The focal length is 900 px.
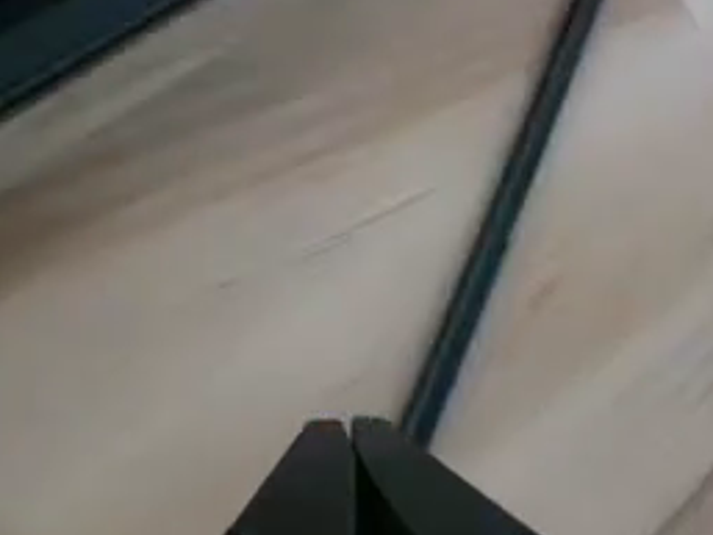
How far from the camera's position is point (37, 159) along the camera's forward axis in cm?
14.2

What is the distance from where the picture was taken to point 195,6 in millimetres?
153

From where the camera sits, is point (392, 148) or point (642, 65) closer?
point (392, 148)

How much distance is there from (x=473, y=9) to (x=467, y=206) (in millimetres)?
37

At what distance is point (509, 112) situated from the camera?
17.4 cm

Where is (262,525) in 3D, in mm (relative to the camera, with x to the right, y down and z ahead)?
(-8, 22, 75)

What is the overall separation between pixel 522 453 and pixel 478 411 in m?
0.012

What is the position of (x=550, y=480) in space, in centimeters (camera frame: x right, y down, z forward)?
(3.6, 4.1, 17.3)

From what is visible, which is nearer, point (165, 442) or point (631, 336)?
point (165, 442)

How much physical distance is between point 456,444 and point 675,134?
7.7 centimetres

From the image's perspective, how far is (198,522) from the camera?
0.488 feet

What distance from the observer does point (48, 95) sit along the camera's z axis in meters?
0.143

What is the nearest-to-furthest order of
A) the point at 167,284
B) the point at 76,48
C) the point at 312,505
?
the point at 312,505
the point at 76,48
the point at 167,284

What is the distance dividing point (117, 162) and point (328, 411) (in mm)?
56

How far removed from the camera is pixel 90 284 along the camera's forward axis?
0.474ft

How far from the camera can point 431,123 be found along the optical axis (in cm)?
16.8

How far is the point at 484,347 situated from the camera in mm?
170
